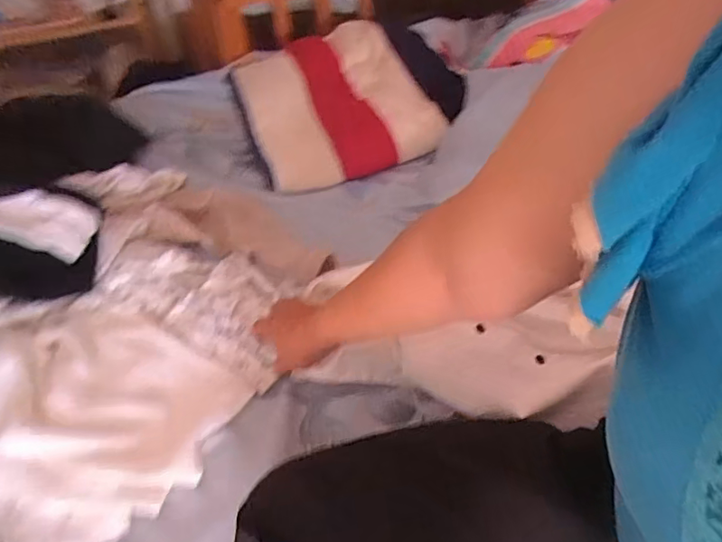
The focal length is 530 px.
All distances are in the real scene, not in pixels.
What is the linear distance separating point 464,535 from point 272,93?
2.609 feet

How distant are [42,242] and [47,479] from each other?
0.276 meters

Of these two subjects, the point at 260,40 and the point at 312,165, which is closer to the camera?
the point at 312,165

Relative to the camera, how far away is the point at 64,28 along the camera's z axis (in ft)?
4.297

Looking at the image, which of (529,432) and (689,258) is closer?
(689,258)

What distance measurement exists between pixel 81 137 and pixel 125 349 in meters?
0.451

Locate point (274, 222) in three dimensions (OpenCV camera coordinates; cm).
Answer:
(-13.3, -7.7, 82.2)

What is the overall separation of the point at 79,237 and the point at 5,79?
0.962 m

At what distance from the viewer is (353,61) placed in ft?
3.458

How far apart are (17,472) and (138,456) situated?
0.360 feet

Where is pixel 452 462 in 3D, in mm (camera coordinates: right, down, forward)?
(78, 161, 455)

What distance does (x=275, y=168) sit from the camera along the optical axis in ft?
2.969

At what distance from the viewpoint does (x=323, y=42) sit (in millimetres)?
1097

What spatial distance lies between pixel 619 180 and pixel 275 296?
0.577m

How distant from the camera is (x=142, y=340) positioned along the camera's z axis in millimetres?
654

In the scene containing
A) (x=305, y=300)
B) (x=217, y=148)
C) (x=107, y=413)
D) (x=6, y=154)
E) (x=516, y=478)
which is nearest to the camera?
(x=516, y=478)

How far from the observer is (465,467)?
44.9cm

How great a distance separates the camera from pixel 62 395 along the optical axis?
1.942 ft

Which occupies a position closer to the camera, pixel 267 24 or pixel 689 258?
pixel 689 258

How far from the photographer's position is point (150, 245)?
0.747m

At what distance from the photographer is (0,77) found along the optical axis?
4.415ft

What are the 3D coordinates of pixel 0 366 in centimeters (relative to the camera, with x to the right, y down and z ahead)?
(-41.5, 10.9, 63.5)

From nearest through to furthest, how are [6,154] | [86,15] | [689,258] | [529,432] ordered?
1. [689,258]
2. [529,432]
3. [6,154]
4. [86,15]
